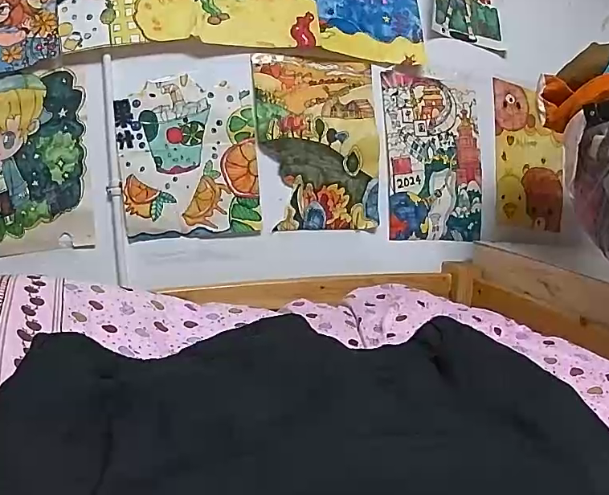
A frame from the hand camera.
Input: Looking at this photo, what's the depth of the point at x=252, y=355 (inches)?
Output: 15.4
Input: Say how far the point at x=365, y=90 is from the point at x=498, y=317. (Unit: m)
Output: 0.539
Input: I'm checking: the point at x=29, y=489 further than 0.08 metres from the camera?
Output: yes
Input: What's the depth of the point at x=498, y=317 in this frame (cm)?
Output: 74.2
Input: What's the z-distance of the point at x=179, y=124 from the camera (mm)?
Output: 906
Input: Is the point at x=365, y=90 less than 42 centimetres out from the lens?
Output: no
